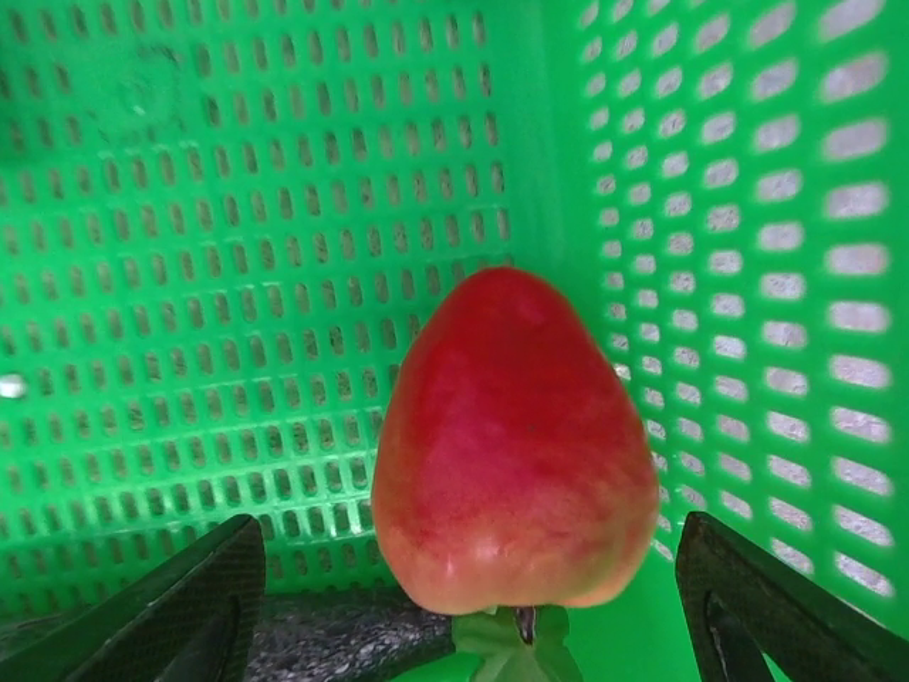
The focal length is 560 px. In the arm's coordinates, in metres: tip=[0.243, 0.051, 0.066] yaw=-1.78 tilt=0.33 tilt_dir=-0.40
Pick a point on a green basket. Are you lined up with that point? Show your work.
Green basket: pixel (250, 188)
Spot straight below the gripper: (470, 538)
Offset right in the image ≈ -0.050 m
Offset up in the image ≈ 0.067 m
Image right, in the arm's axes = (cos(yaw), sin(yaw)) = (cos(-1.78), sin(-1.78)) = (-0.208, -0.978)
Image up, in the arm's axes = (-sin(yaw), cos(yaw)) = (0.978, -0.208)
Move = offset right × image right + offset up × image up = -0.050 × (-0.208, -0.978) + 0.067 × (0.978, -0.208) = (0.076, 0.035) m
New position = tip + move = (0.243, 0.051) + (0.076, 0.035) = (0.319, 0.086) m
Length of the move = √(0.076² + 0.035²) = 0.084 m
Lined up (within 0.02 m)? 0.084 ≥ 0.02, so no
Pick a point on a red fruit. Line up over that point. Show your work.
Red fruit: pixel (516, 498)
Spot straight below the gripper: (470, 538)
Offset right in the image ≈ 0.008 m
Offset up in the image ≈ 0.007 m
Image right, in the arm's axes = (cos(yaw), sin(yaw)) = (cos(-1.78), sin(-1.78)) = (-0.208, -0.978)
Image up, in the arm's axes = (-sin(yaw), cos(yaw)) = (0.978, -0.208)
Move = offset right × image right + offset up × image up = 0.008 × (-0.208, -0.978) + 0.007 × (0.978, -0.208) = (0.005, -0.009) m
New position = tip + move = (0.243, 0.051) + (0.005, -0.009) = (0.248, 0.042) m
Length of the move = √(0.005² + (-0.009)²) = 0.010 m
Lined up already (within 0.02 m)? 0.010 < 0.02, so yes
